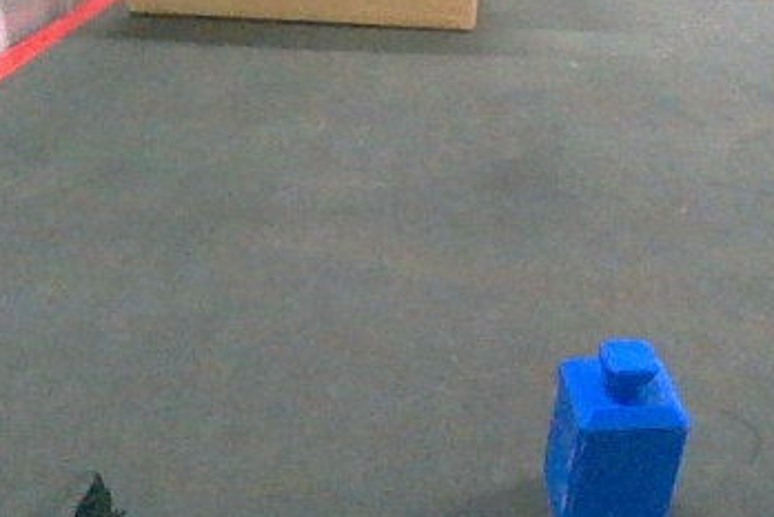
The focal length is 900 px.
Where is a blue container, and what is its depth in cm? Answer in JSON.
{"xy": [619, 427], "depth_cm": 35.5}
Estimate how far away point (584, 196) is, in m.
0.725
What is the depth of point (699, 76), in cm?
103.4
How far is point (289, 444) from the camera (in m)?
0.446
